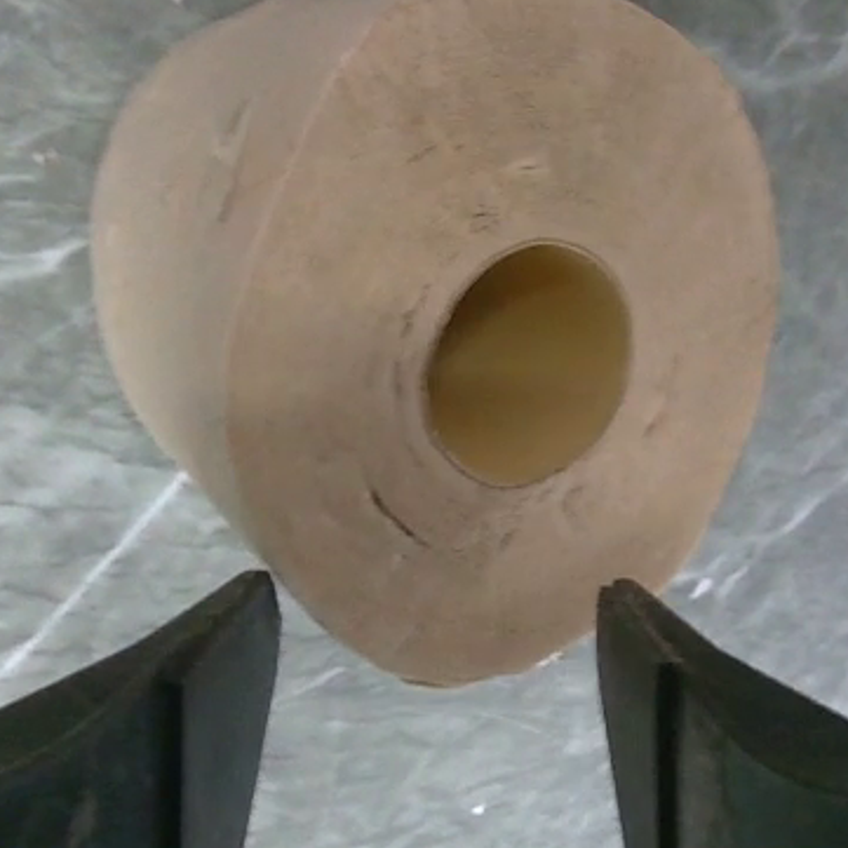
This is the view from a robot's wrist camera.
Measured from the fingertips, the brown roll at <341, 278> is 5.3 cm away.
